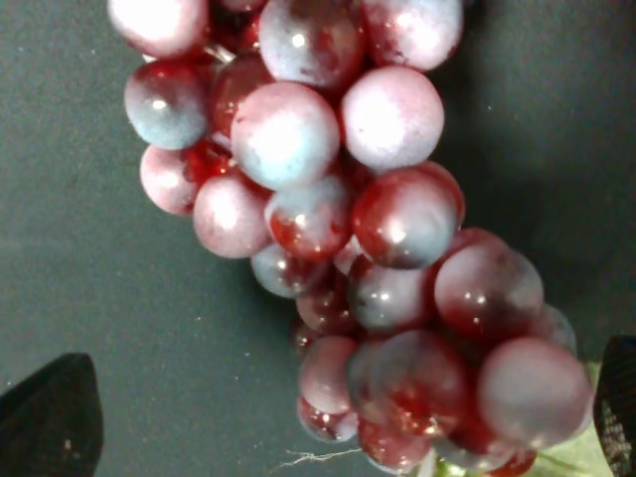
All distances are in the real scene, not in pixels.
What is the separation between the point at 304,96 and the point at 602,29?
99 millimetres

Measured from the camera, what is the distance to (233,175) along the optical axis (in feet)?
0.42

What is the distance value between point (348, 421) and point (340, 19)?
0.10 meters

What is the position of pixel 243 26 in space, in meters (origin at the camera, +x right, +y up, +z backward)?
(-0.015, 0.042, -0.123)

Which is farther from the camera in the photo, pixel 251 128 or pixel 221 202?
pixel 221 202

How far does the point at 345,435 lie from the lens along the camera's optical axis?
0.16 m

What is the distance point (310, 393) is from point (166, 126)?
7.1 cm

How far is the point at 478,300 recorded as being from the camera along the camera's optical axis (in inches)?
4.20

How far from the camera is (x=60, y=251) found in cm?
18.4

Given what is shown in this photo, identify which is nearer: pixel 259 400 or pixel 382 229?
pixel 382 229

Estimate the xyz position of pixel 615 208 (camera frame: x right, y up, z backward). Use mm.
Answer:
(87, 8, -178)

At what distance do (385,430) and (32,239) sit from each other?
0.393 ft

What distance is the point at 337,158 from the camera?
11.3 centimetres

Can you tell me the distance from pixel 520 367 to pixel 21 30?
146 millimetres

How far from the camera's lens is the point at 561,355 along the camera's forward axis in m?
0.10

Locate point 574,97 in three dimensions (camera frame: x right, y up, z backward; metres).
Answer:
(0.070, 0.037, -0.166)

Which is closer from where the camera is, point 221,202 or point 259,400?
point 221,202

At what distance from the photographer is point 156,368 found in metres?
0.20

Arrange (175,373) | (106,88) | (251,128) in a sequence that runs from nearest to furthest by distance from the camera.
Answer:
(251,128) < (106,88) < (175,373)

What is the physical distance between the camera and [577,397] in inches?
3.95

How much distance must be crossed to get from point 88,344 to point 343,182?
0.398ft

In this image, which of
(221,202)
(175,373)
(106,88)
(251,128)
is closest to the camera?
(251,128)

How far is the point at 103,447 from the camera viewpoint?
213mm
